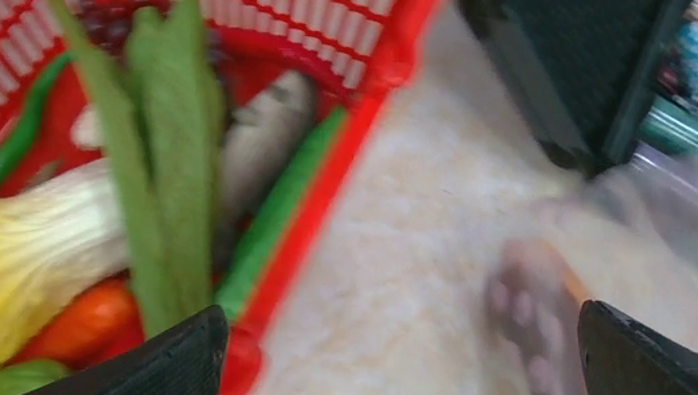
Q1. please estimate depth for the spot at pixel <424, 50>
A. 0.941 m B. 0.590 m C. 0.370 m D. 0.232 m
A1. B

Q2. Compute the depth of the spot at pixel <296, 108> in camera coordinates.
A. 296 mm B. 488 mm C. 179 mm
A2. B

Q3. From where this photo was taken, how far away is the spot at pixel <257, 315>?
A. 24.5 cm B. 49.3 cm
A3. A

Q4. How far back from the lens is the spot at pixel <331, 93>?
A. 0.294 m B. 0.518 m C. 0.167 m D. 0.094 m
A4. B

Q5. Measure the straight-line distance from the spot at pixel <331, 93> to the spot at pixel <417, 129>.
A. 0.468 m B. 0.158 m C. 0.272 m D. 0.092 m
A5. D

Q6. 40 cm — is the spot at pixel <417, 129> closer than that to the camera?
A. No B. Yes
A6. A

